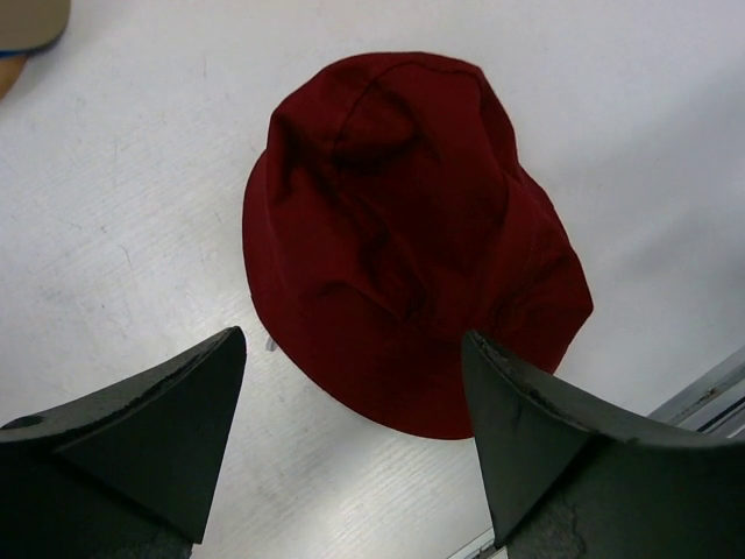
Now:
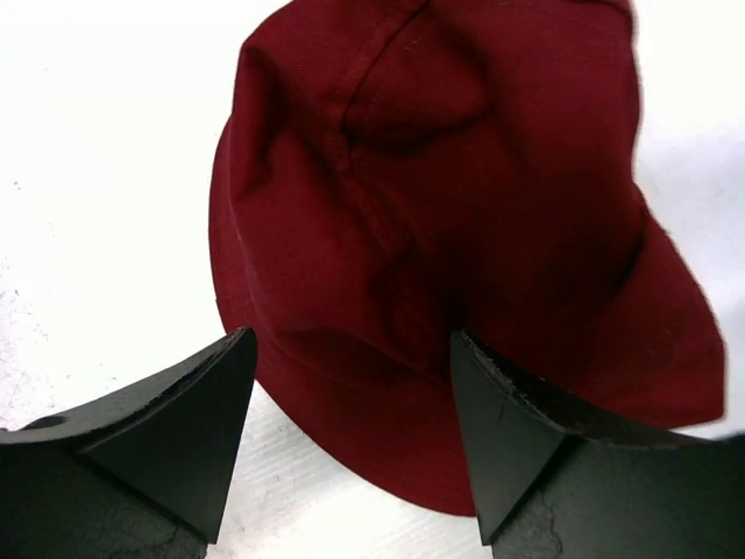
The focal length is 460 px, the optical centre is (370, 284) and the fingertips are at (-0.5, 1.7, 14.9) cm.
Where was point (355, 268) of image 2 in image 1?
[350, 242]
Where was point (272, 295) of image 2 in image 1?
[296, 269]
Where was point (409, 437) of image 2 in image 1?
[402, 381]
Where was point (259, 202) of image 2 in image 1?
[285, 207]
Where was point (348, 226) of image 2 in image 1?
[343, 217]
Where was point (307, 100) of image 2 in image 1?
[314, 143]
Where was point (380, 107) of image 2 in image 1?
[354, 141]
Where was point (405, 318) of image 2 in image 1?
[387, 277]
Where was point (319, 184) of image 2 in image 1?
[323, 193]
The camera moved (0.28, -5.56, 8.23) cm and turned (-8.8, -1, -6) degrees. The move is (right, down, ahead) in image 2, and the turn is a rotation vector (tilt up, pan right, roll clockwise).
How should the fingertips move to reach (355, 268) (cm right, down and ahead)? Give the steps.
Match in image 1: (350, 242)
Lens distortion: small
Corrected for the turn = (350, 242) rotated by (8.8, 1, 6) degrees = (366, 168)
Disparity in y = 168 − 268 = -100 px
Pixels from centre = 168 − 284 = -116 px
Depth = (focal length × move down − pixels from centre × move ahead) / disparity = (460 × (-5.56) − (-116) × 8.23) / (-100) = (-2557.6 − (-954.68)) / (-100) = -1602.92 / (-100) = 16.0 cm
Right of the camera = (x − centre x) × depth / focal length = (355 − 370) × 16.0 / 460 = -0.5 cm
Down from the camera = (y − centre y) × depth / focal length = (268 − 284) × 16.0 / 460 = -0.6 cm
Offset = (right, down, depth) − fingertips = (-0.5, -0.6, 16.0) − (-0.5, 1.7, 14.9) = (0.0, -2.3, 1.1) cm
Would closing now pinch that exact spot? no
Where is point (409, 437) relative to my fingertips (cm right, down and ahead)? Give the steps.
Match in image 1: (402, 381)
Lens distortion: small
Corrected for the turn = (402, 381) rotated by (8.8, 1, 6) degrees = (403, 312)
Disparity in y = 312 − 437 = -125 px
Pixels from centre = 312 − 284 = 28 px
Depth = (focal length × move down − pixels from centre × move ahead) / disparity = (460 × (-5.56) − 28 × 8.23) / (-125) = (-2557.6 − 230.44) / (-125) = -2788.04 / (-125) = 22.3 cm
Right of the camera = (x − centre x) × depth / focal length = (409 − 370) × 22.3 / 460 = 1.9 cm
Down from the camera = (y − centre y) × depth / focal length = (437 − 284) × 22.3 / 460 = 7.4 cm
Offset = (right, down, depth) − fingertips = (1.9, 7.4, 22.3) − (-0.5, 1.7, 14.9) = (2.4, 5.7, 7.4) cm
Would closing now pinch that exact spot? no
